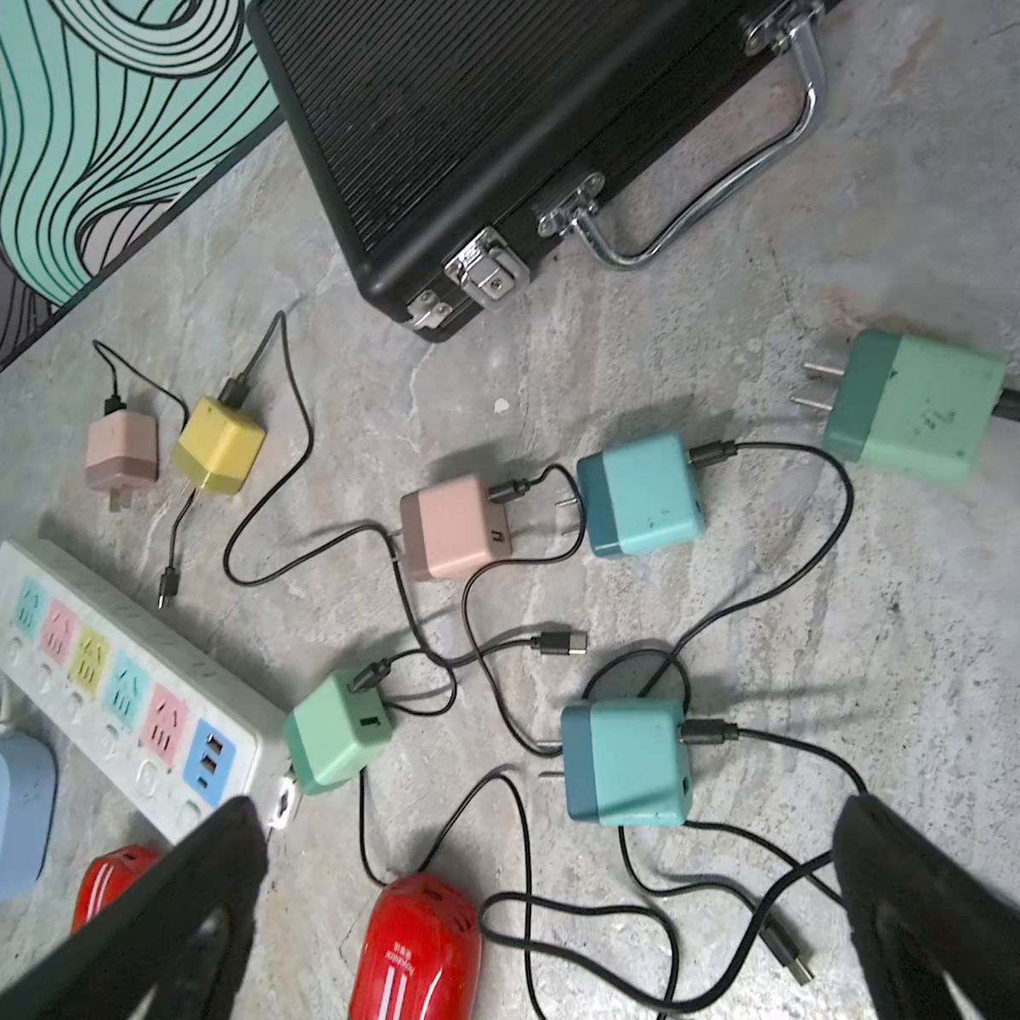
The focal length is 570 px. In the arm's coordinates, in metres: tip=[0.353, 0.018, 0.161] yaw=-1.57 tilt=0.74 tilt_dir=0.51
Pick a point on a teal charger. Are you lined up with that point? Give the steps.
Teal charger: pixel (626, 763)
Where the gripper would land, going straight down: (695, 700)
Error right in the image ≈ -0.021 m
Error up in the image ≈ -0.019 m
Image right, in the arm's axes = (cos(yaw), sin(yaw)) = (cos(-1.57), sin(-1.57)) = (0.001, -1.000)
Image up, in the arm's axes = (-sin(yaw), cos(yaw)) = (1.000, 0.001)
Move = error right · image right + error up · image up = -0.021 · (0.001, -1.000) + (-0.019) · (1.000, 0.001) = (-0.019, 0.021) m
Goal = tip + move = (0.353, 0.018) + (-0.019, 0.021) = (0.334, 0.039) m
Length of the move = √((-0.019)² + 0.021²) = 0.028 m
Lined up (within 0.02 m)? 0.028 ≥ 0.02, so no
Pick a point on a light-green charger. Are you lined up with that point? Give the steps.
Light-green charger: pixel (339, 734)
Where the gripper would land, going straight down: (695, 700)
Error right in the image ≈ -0.163 m
Error up in the image ≈ -0.022 m
Image right, in the arm's axes = (cos(yaw), sin(yaw)) = (cos(-1.57), sin(-1.57)) = (0.001, -1.000)
Image up, in the arm's axes = (-sin(yaw), cos(yaw)) = (1.000, 0.001)
Move = error right · image right + error up · image up = -0.163 · (0.001, -1.000) + (-0.022) · (1.000, 0.001) = (-0.022, 0.163) m
Goal = tip + move = (0.353, 0.018) + (-0.022, 0.163) = (0.331, 0.181) m
Length of the move = √((-0.022)² + 0.163²) = 0.164 m
Lined up (within 0.02 m)? 0.164 ≥ 0.02, so no
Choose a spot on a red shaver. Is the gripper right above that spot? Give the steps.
Red shaver: pixel (414, 955)
Where the gripper would land, going straight down: (695, 700)
Error right in the image ≈ -0.116 m
Error up in the image ≈ -0.101 m
Image right, in the arm's axes = (cos(yaw), sin(yaw)) = (cos(-1.57), sin(-1.57)) = (0.001, -1.000)
Image up, in the arm's axes = (-sin(yaw), cos(yaw)) = (1.000, 0.001)
Move = error right · image right + error up · image up = -0.116 · (0.001, -1.000) + (-0.101) · (1.000, 0.001) = (-0.101, 0.116) m
Goal = tip + move = (0.353, 0.018) + (-0.101, 0.116) = (0.252, 0.134) m
Length of the move = √((-0.101)² + 0.116²) = 0.154 m
Lined up (within 0.02 m)? 0.154 ≥ 0.02, so no
